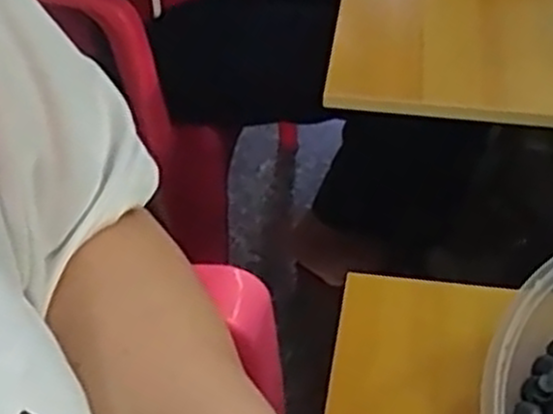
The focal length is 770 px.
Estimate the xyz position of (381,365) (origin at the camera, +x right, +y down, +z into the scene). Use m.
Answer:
(0.057, 0.086, 0.411)

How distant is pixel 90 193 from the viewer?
1.118 ft

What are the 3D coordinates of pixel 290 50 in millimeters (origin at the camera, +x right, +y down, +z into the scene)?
(20, -183, 940)

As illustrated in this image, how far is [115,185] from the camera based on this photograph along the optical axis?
1.153 ft

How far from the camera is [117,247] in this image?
13.65 inches

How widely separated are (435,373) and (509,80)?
304 mm

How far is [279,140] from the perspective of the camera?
4.995 feet

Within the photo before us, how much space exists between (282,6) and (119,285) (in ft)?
2.304

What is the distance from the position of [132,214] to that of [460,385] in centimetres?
18.3

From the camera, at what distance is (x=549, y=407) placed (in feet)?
1.017

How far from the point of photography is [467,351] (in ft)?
1.320

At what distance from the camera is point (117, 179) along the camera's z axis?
35.6cm

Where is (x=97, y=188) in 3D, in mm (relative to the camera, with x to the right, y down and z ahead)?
(-74, -7, 345)

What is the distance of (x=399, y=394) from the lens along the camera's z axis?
39.4 cm

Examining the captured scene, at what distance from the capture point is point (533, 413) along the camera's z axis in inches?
12.14
